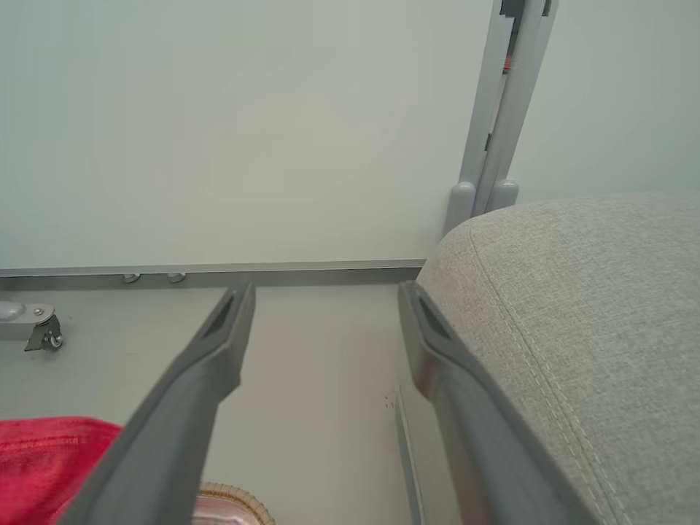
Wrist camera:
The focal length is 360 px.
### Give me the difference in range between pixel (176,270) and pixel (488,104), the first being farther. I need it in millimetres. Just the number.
144

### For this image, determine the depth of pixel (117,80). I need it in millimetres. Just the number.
498

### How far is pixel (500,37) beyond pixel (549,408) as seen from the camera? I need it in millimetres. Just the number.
320

